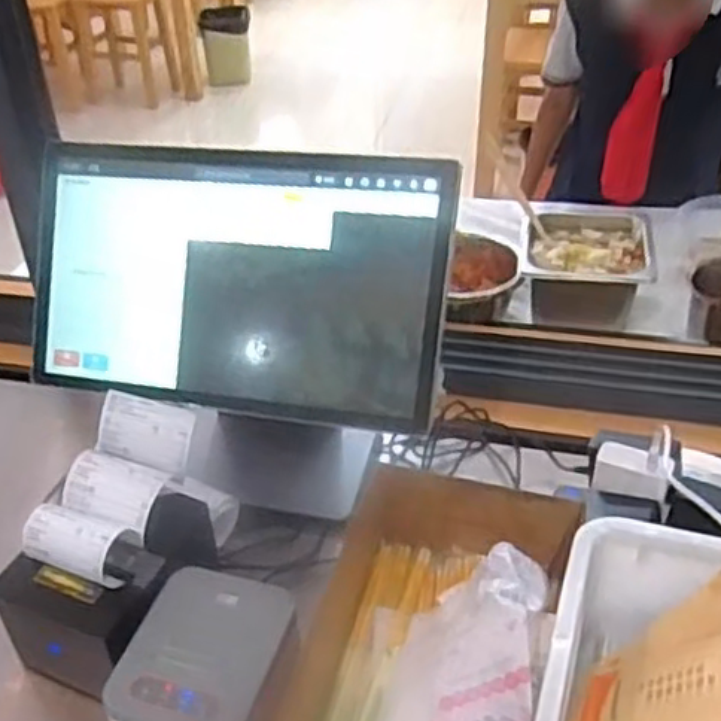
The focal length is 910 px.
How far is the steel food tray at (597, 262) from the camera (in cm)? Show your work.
Edges: (525, 272), (653, 272)
True size ~ 17.0 cm
Size in the image = 653 - 525 = 128 px
Distance from the camera = focal length * true size / size in the image = 910 * 17.0 / 128 = 120.9 cm
